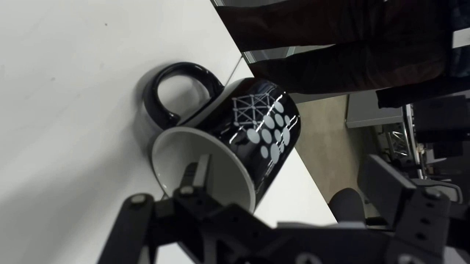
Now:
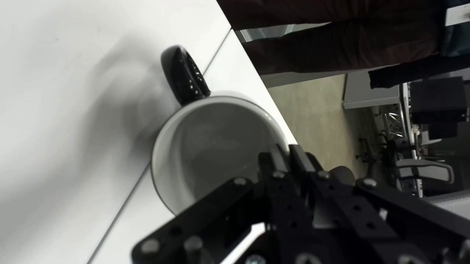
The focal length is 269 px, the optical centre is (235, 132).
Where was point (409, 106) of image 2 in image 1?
[413, 125]
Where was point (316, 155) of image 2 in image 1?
[321, 175]
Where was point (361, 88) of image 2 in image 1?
[365, 108]
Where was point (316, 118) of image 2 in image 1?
[319, 137]
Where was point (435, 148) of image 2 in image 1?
[440, 167]
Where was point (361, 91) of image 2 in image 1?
[364, 111]
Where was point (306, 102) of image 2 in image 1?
[310, 121]
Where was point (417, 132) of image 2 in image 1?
[422, 151]
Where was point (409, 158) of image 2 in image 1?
[415, 178]
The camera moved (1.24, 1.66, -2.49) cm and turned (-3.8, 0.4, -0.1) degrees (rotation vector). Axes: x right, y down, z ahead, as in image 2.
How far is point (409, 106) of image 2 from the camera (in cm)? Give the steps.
Same point in image 1: (413, 125)
Lens distortion: small
Without the rotation = (413, 125) rotated by (3.8, -0.4, 0.1) degrees = (411, 107)
Parallax in x = 411 - 409 = 2 px, too small to triangulate
Depth by eye: about 408.0 cm
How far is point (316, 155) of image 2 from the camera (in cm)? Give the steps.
Same point in image 1: (321, 175)
Lens distortion: small
Without the rotation = (321, 175) rotated by (3.8, -0.4, 0.1) degrees = (318, 157)
Parallax in x = 318 - 316 = 2 px, too small to triangulate
Depth by eye: about 287.8 cm
